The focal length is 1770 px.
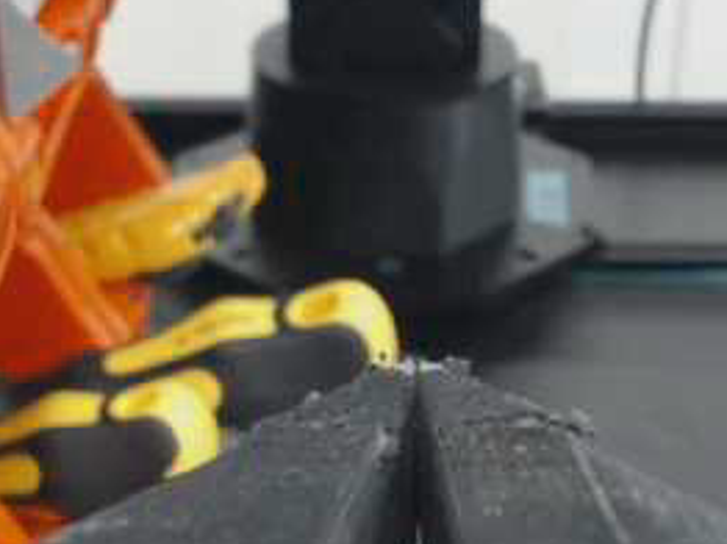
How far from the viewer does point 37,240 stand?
0.44 metres

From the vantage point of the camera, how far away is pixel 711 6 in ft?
7.65

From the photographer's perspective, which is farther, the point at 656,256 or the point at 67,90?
the point at 656,256

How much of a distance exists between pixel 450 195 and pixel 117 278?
1.154ft

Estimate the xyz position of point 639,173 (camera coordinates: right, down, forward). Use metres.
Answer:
(0.156, -0.056, 0.997)

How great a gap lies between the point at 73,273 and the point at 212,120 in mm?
587

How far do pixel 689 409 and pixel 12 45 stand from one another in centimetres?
46.2

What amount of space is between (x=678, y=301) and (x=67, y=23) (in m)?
0.48

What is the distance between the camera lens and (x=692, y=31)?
2.35 m

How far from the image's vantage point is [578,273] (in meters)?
0.85

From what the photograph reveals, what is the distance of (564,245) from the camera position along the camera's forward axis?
33.65 inches

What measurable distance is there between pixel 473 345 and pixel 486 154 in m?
0.10

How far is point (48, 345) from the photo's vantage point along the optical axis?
1.472 feet

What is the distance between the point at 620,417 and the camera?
2.418 feet

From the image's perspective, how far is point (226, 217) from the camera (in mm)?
505

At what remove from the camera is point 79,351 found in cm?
45.1

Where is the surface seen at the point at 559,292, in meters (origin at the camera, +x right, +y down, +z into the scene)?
(0.093, 0.010, 0.836)

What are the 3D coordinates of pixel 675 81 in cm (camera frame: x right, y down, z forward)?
(42.1, -25.7, 237.7)

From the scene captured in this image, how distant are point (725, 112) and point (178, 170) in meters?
0.33
